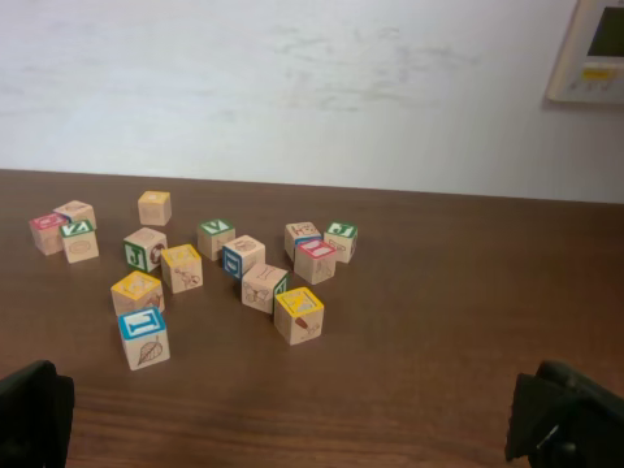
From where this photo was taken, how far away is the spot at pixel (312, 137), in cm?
59.2 centimeters
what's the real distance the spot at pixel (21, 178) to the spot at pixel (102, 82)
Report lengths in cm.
18.9 centimeters
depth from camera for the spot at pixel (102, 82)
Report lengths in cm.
54.0 centimeters
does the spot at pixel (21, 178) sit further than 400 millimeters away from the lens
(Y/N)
Y
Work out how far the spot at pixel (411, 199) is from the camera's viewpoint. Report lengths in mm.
610 millimeters
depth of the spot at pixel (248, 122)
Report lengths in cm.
57.8 centimeters
